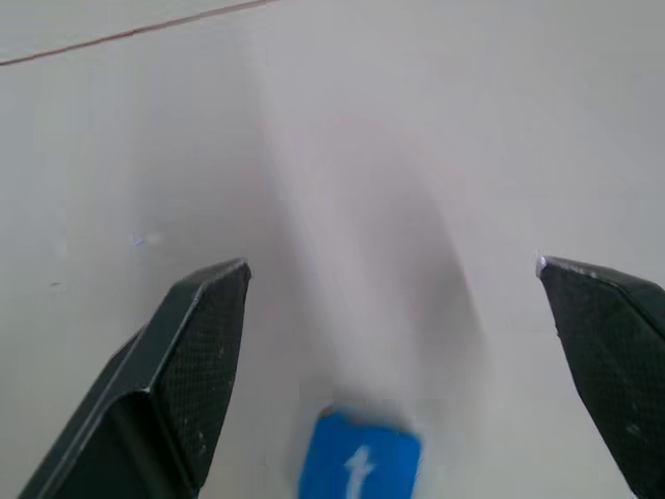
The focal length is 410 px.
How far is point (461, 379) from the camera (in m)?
0.120
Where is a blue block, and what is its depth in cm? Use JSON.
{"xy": [358, 460], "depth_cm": 11.2}
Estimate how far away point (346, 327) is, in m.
0.130
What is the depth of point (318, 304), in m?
0.133
